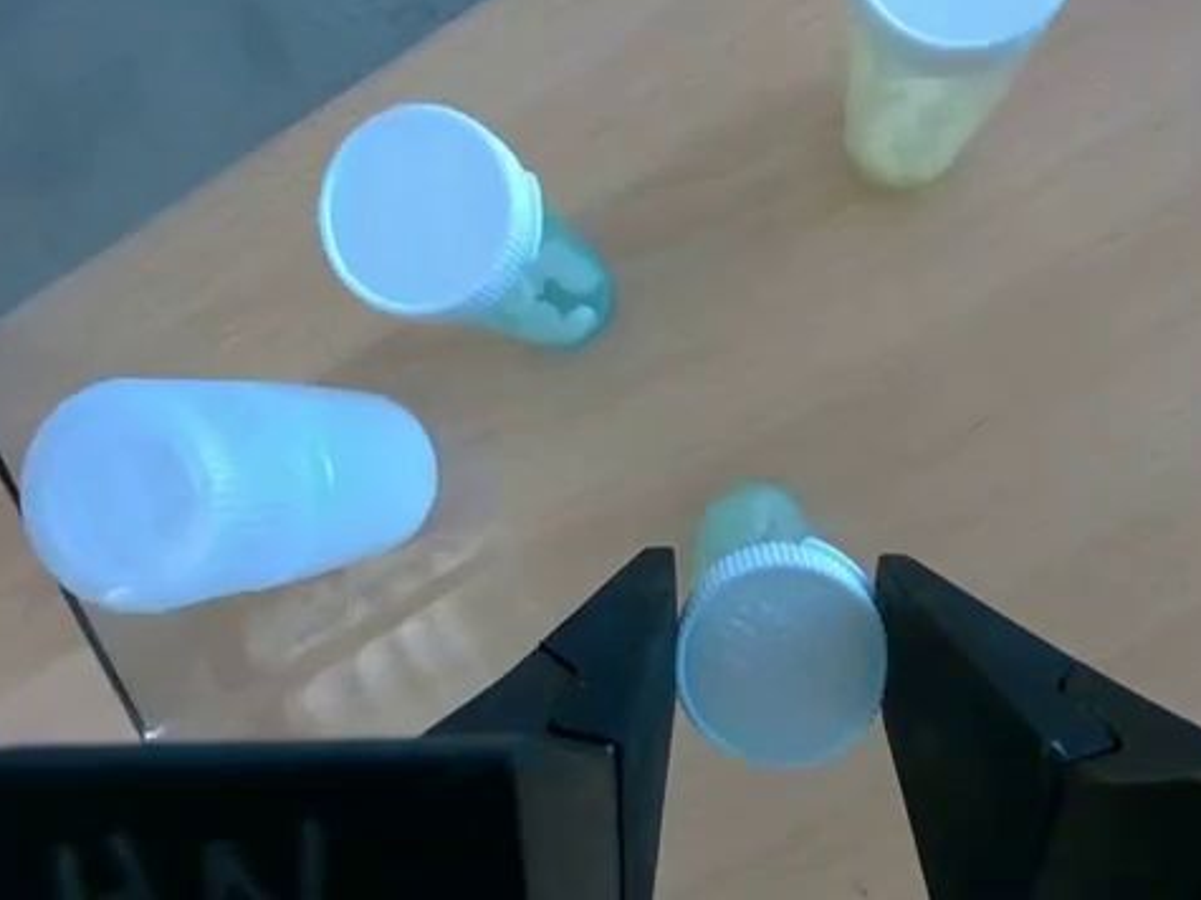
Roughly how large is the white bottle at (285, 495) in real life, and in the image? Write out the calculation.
Physical size ≈ 6.5 cm
Opposite edges: (24, 495), (433, 495)
Apparent size = 433 − 24 = 409 px
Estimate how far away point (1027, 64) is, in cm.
15.1
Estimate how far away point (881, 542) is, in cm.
15.7
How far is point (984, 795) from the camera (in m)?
0.068
